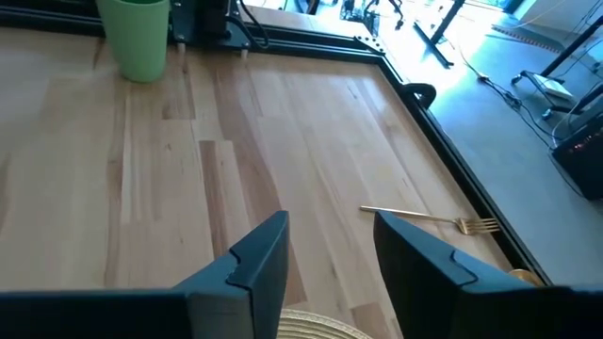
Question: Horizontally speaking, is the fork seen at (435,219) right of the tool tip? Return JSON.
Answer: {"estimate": true}

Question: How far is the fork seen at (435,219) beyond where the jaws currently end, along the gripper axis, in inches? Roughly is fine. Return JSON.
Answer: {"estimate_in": 12}

